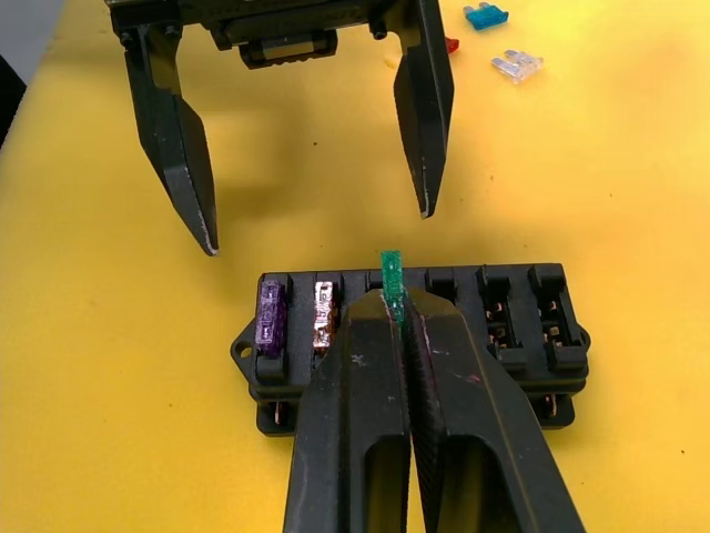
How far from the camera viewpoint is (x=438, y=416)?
0.060 metres

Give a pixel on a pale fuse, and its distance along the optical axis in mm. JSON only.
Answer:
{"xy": [517, 66], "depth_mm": 210}

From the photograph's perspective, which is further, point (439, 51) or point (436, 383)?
point (439, 51)

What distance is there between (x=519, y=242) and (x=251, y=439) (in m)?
0.119

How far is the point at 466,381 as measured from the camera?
0.065m

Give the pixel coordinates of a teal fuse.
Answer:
[485, 14]

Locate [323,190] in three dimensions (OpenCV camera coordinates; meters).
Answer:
(-0.012, -0.032, 0.180)

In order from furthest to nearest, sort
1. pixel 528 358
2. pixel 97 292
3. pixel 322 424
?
1. pixel 97 292
2. pixel 528 358
3. pixel 322 424

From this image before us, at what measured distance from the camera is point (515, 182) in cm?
18.1

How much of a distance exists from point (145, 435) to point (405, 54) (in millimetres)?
150

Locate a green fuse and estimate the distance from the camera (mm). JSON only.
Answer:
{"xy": [389, 282], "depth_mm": 100}

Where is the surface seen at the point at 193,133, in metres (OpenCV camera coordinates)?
(-0.054, -0.046, 0.147)

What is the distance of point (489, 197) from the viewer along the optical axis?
0.583ft

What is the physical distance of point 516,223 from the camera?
0.171 meters

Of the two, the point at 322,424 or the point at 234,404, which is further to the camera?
the point at 234,404

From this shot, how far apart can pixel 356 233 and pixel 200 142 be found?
0.215 feet

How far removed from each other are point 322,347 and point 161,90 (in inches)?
3.87

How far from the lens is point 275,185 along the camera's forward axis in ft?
0.594

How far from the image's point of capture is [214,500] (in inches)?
5.02

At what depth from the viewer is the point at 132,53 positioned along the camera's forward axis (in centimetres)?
14.0
